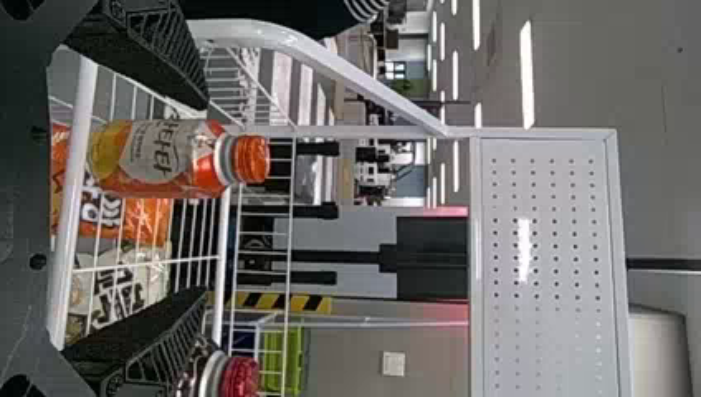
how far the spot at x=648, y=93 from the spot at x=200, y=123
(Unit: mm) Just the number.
2797
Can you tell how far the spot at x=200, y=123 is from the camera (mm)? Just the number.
273
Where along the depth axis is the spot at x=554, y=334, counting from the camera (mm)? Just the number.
446
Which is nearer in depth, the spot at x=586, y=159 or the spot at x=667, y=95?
spot at x=586, y=159
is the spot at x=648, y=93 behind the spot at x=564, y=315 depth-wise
yes
